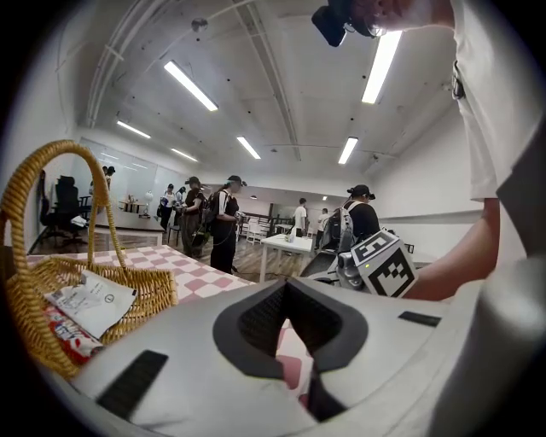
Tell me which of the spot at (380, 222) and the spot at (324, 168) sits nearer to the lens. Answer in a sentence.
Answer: Looking at the spot at (380, 222) and the spot at (324, 168), what sits nearer the lens is the spot at (380, 222).
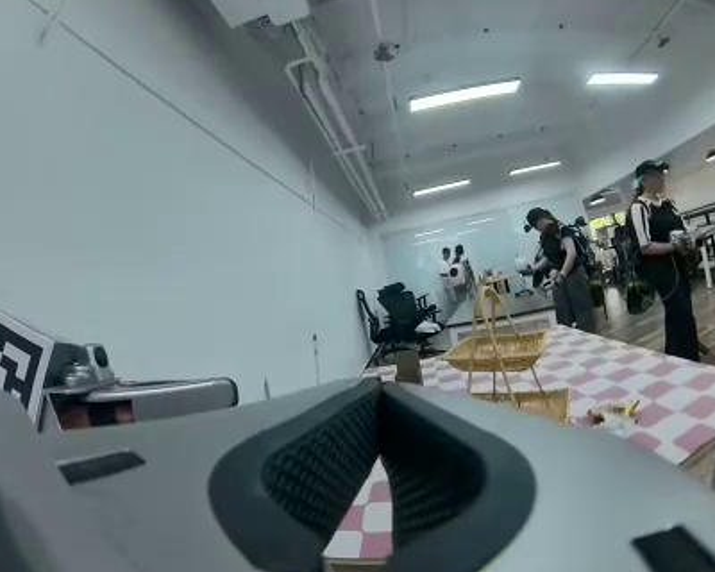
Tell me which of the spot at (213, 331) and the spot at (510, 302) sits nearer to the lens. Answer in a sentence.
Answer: Looking at the spot at (213, 331) and the spot at (510, 302), what sits nearer the lens is the spot at (213, 331).
